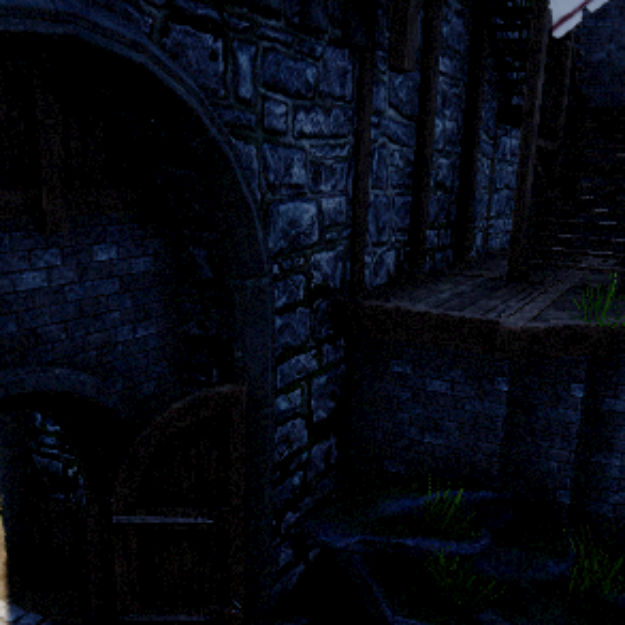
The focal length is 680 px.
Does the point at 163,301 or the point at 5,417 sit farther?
the point at 5,417

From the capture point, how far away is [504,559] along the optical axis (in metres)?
8.11

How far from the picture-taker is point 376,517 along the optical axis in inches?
330

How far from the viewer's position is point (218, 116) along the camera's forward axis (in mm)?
6592

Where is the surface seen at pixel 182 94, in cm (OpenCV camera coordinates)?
(-102, -174, 577)

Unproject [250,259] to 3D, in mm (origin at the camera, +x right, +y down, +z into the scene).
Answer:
(-592, -512, 7046)

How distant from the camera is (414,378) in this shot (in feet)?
30.6

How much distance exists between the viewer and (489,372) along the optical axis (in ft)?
28.8

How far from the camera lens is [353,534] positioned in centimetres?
826

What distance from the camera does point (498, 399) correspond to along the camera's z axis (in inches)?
346

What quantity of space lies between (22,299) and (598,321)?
646cm

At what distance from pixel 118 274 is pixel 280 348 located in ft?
6.72

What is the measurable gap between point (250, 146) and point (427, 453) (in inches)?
192

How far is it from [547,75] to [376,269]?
33.3 ft

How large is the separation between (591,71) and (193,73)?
44.9 feet

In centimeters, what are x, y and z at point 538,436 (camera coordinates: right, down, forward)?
(307, 169, 887)

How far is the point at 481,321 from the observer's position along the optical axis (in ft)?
26.6

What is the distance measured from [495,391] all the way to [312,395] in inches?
95.1

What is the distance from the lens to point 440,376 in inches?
360
